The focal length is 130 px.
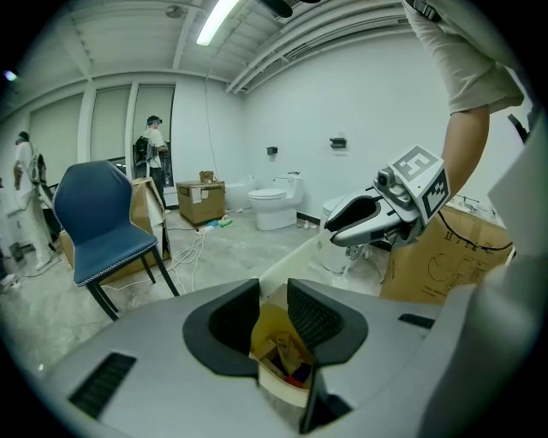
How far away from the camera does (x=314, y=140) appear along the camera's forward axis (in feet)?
5.337

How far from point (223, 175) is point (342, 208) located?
3065 millimetres

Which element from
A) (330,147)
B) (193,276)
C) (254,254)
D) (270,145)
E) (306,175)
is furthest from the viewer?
(270,145)

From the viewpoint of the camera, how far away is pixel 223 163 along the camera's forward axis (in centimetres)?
274.4

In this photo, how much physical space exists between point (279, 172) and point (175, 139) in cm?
219.4

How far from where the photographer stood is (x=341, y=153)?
1.419 metres

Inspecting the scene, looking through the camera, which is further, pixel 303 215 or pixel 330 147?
pixel 303 215

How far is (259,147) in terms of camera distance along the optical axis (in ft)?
8.206

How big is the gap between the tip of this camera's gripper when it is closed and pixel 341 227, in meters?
0.156

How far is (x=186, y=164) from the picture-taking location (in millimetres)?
2264

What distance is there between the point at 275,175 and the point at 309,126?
1.030m

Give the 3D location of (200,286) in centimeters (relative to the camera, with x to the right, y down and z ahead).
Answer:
(-49.1, 46.9, 74.3)

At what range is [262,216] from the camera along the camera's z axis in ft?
5.182

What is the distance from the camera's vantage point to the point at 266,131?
7.346 ft

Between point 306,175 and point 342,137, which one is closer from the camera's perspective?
point 342,137

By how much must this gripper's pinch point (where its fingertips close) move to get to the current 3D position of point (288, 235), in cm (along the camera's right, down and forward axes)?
(17.2, 17.7, 142.6)

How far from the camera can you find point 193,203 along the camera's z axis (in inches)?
57.59

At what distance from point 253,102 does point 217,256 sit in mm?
3138

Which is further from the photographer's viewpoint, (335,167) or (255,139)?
(255,139)

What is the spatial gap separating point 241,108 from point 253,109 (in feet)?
1.496

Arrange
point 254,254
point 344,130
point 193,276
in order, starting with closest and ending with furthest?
1. point 193,276
2. point 254,254
3. point 344,130

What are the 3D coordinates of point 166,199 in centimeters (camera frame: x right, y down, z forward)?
(-214.5, -33.5, 215.0)

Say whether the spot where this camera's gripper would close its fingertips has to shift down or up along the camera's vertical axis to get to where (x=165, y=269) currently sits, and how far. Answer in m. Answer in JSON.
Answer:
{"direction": "down", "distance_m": 0.207}

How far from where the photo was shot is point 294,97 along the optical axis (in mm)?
1636

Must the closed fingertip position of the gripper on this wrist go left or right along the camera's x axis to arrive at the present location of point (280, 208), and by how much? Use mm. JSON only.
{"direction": "right", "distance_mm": 72}

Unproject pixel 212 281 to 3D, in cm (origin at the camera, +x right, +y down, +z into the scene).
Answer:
(-42.4, 45.5, 79.6)

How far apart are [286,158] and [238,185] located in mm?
975
